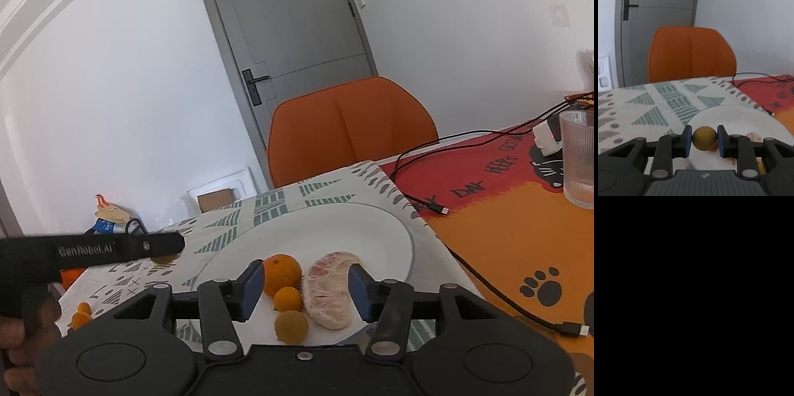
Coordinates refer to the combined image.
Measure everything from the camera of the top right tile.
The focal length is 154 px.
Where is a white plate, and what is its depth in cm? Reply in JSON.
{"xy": [739, 118], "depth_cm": 32.0}
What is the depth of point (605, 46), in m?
1.26
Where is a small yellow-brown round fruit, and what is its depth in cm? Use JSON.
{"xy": [704, 138], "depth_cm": 12.9}
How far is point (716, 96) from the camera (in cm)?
43.9
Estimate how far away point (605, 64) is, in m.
1.31
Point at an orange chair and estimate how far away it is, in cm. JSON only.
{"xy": [691, 54], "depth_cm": 77.9}
